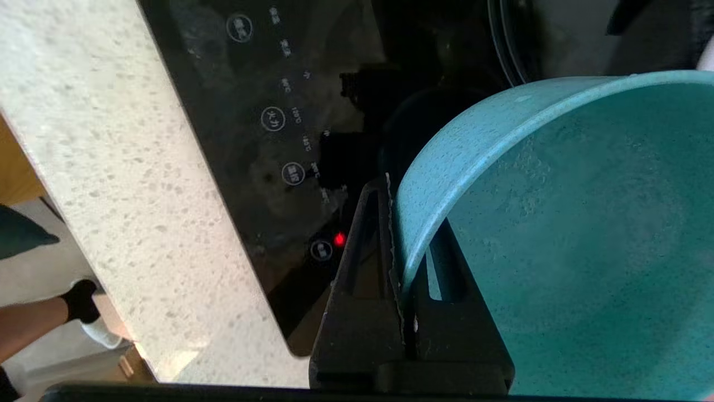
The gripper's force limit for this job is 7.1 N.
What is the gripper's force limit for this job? 7.1 N
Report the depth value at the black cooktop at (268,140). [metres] 0.222 m
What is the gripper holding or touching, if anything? It is gripping the rim of a teal, speckled bowl.
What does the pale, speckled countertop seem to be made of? It seems to be made of stone or a stone-like material.
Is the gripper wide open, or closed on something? Closed on something
